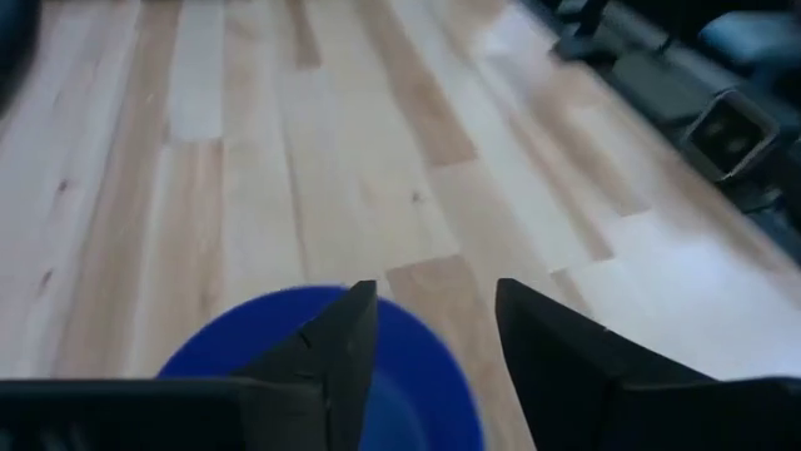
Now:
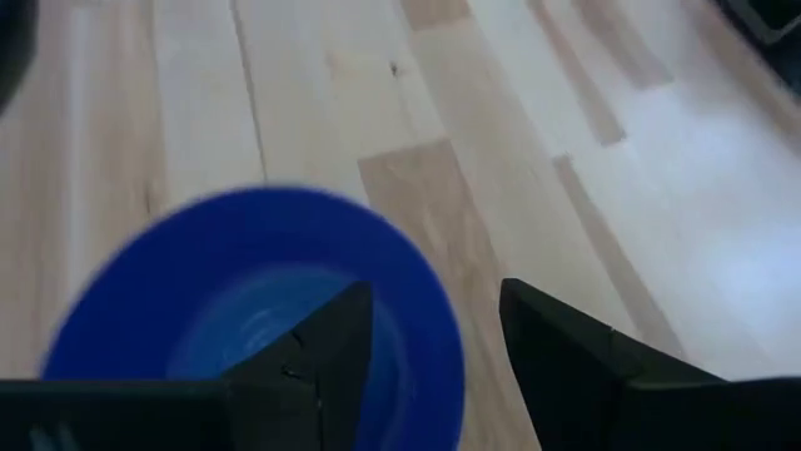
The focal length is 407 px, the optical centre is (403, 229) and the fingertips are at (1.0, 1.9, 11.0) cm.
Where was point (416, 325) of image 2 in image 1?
[437, 410]
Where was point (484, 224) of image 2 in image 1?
[495, 326]
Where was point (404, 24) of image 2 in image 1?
[425, 162]
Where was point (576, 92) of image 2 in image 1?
[568, 217]
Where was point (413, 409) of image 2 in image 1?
out of view
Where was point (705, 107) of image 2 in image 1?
[680, 231]
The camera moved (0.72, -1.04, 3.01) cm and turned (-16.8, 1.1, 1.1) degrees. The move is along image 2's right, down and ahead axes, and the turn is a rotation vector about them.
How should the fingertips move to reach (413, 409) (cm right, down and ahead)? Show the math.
Match in image 1: out of view, so can't triangulate
Depth by eye ≈ 14.1 cm
Right of the camera = (x − centre x) × depth / focal length = (413 − 403) × 14.1 / 407 = 0.3 cm
Down from the camera = (y − centre y) × depth / focal length = (409 − 229) × 14.1 / 407 = 6.2 cm
Offset = (right, down, depth) − fingertips = (0.3, 6.2, 14.1) − (1.0, 1.9, 11.0) = (-0.7, 4.3, 3.1) cm
Would closing now pinch that exact spot? no
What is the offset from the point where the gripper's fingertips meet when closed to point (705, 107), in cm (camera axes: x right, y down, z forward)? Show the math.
Match in image 1: (680, 231)
Lens distortion: small
Without the rotation = (680, 231) rotated by (16.8, -1.1, -1.1) degrees = (680, 104)
Parallax in x = 680 − 705 = -25 px
Pixels from centre = 680 − 403 = 277 px
Depth = (focal length × move right − pixels from centre × move ahead) / parallax = (407 × 0.72 − 277 × 3.01) / (-25) = (293.04 − 833.77) / (-25) = -540.73 / (-25) = 21.6 cm
Right of the camera ≈ 16.3 cm
Down from the camera ≈ -6.6 cm
Offset = (right, down, depth) − fingertips = (16.3, -6.6, 21.6) − (1.0, 1.9, 11.0) = (15.3, -8.5, 10.6) cm
Would closing now pinch that exact spot? no
